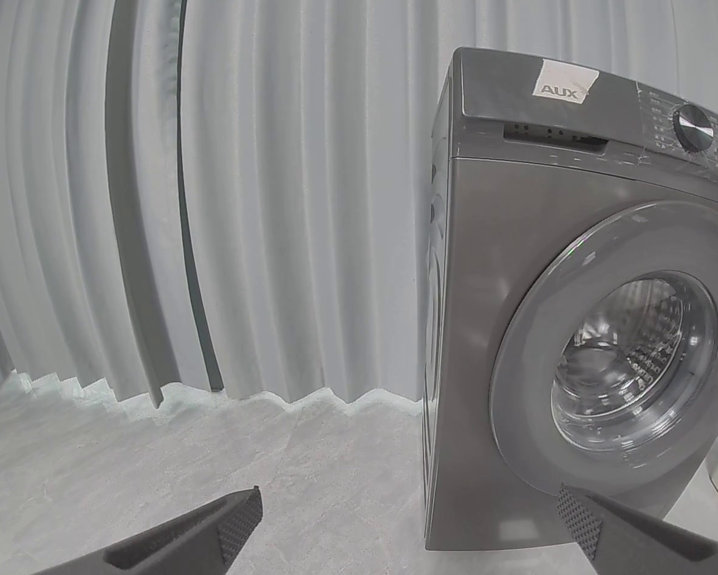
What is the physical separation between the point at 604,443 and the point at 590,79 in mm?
528

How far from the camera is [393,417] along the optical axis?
0.972 meters

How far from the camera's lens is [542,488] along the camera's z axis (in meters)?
0.393

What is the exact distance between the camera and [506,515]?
434 millimetres

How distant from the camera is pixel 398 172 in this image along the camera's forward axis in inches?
30.37

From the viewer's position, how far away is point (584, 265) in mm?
313

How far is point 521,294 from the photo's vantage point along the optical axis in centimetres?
33.5

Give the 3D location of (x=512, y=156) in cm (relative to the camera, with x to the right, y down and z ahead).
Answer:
(15.6, -14.2, 29.7)

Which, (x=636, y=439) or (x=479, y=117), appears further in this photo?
(x=636, y=439)

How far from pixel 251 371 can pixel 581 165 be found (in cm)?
107.0

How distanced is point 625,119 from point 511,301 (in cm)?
25.0

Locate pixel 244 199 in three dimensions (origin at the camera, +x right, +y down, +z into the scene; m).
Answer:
(-0.317, -0.247, 0.855)

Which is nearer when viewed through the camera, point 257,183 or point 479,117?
point 479,117

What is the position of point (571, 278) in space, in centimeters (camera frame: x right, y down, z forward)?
(24.6, -1.7, 31.8)

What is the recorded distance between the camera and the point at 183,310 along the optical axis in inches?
36.94

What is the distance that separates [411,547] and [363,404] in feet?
1.772

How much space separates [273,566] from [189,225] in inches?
35.27

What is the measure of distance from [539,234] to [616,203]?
104 millimetres

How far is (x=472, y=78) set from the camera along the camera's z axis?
280 millimetres

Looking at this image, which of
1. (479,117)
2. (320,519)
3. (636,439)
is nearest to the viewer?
(479,117)

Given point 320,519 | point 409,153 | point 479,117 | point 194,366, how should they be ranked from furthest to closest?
point 194,366 > point 409,153 > point 320,519 > point 479,117

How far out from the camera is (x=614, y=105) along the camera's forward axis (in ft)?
0.833
